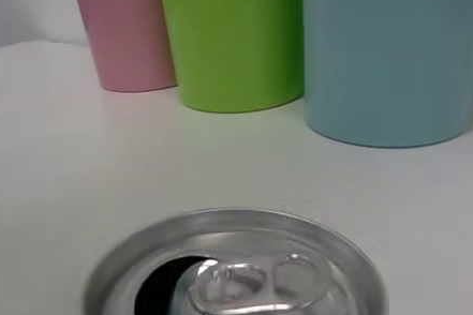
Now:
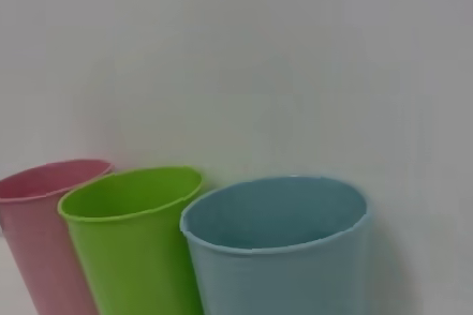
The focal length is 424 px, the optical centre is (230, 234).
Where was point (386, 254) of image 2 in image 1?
out of view
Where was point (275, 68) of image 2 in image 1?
out of view
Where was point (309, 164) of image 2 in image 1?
out of view
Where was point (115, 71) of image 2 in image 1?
out of view
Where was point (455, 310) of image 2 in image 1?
out of view
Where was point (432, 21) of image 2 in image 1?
out of view
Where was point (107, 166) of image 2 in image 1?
out of view
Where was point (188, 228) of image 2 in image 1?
out of view
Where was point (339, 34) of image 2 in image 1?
out of view
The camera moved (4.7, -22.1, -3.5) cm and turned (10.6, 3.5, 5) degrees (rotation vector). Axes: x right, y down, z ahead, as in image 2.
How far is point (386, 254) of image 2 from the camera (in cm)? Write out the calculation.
Match in image 1: out of view, so can't triangulate
Depth by eye ≈ 43.1 cm
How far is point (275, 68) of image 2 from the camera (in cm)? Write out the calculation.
Match in image 1: out of view, so can't triangulate
Depth by eye ≈ 41.6 cm
